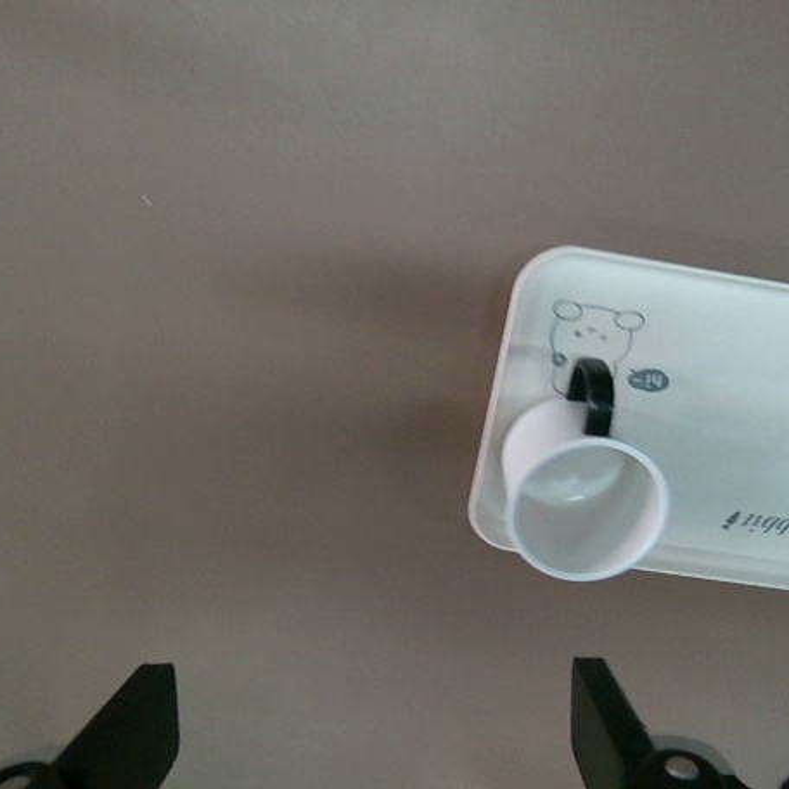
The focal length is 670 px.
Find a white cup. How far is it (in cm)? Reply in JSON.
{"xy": [585, 514], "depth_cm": 46.9}
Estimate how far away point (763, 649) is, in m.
0.53
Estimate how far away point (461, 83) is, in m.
0.39
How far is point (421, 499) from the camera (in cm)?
48.5
